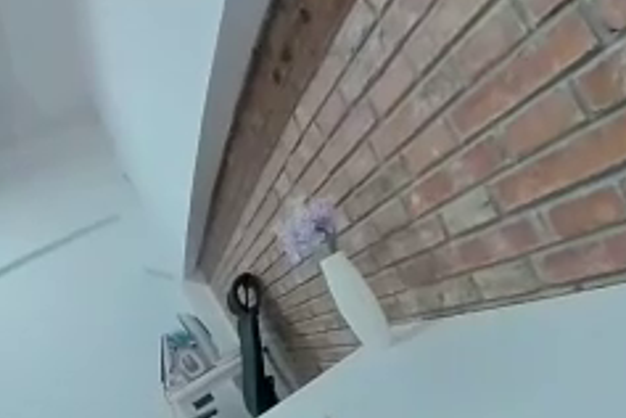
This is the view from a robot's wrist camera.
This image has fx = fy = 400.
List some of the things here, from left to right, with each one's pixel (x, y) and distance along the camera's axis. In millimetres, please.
1. purple flower: [315, 226]; 744 mm
2. white vase: [357, 302]; 779 mm

